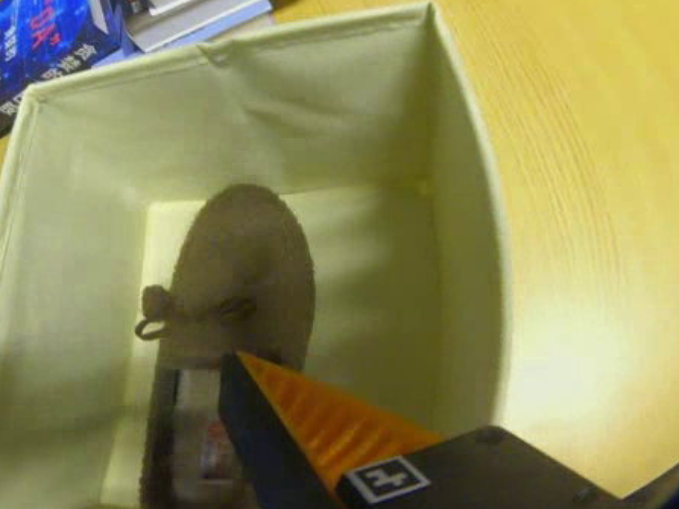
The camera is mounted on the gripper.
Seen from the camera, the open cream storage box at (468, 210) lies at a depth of 20.4 centimeters.
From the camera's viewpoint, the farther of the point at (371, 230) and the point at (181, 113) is the point at (371, 230).
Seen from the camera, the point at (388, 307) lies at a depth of 31.6 centimeters.
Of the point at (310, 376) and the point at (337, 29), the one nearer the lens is the point at (337, 29).
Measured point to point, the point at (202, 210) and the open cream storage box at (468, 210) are 19.3 centimeters apart.
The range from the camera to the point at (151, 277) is 33.4 centimeters.
